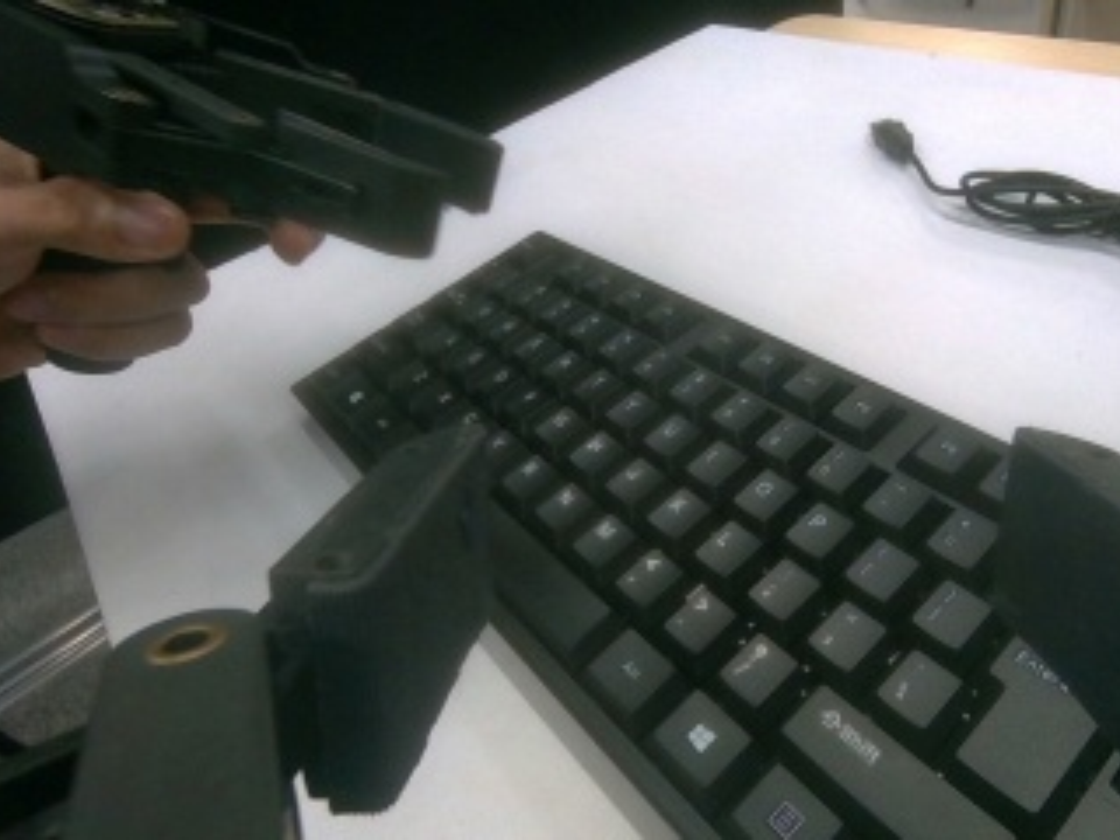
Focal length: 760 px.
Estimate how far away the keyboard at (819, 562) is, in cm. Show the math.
Actual size ≈ 12.2 cm
Endpoints: (605, 748), (970, 432)
Size in pixels = √((970 - 605)² + (748 - 432)²) = 483 px
Distance from the camera = focal length · actual size / size in pixels = 760 · 12.2 / 483 = 19.2 cm
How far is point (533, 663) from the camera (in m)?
0.19
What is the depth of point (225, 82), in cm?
22.1
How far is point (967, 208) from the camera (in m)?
0.33
